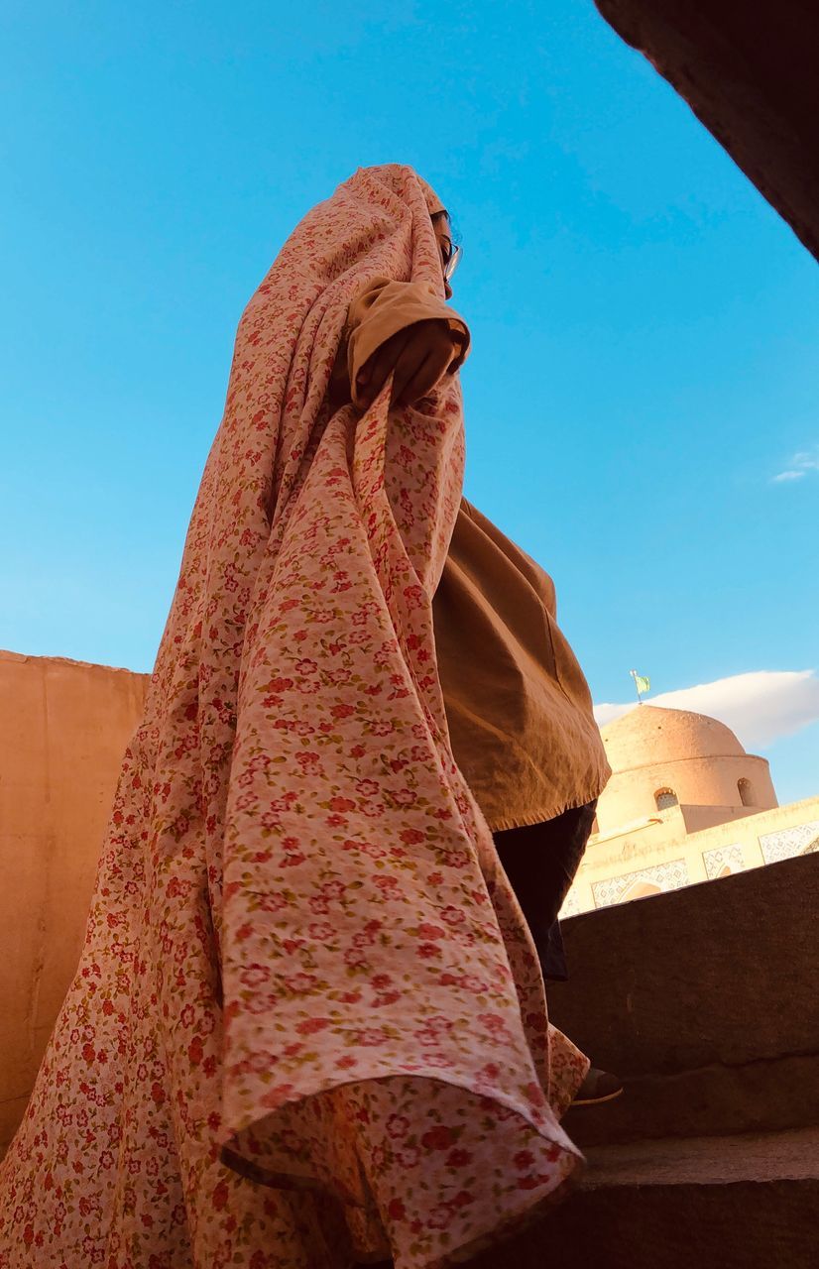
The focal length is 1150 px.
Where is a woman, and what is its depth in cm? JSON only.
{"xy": [492, 642], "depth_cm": 191.7}
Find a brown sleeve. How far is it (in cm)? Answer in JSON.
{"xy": [395, 317], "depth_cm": 178.8}
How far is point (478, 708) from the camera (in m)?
1.865
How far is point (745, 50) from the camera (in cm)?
103.6
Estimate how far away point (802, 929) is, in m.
2.042
